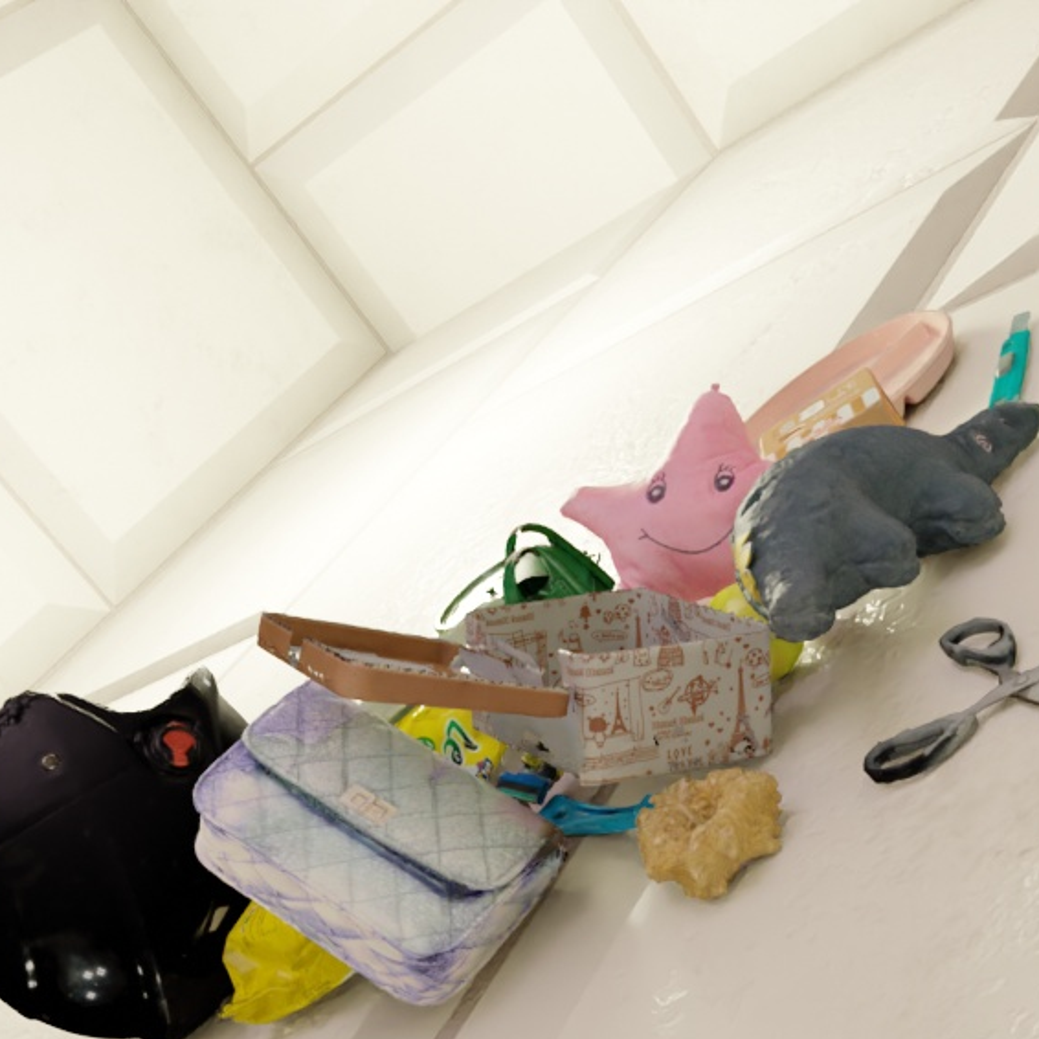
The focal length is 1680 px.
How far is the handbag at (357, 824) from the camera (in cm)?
98.1
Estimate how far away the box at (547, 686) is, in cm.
97.5
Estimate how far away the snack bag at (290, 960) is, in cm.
111.5
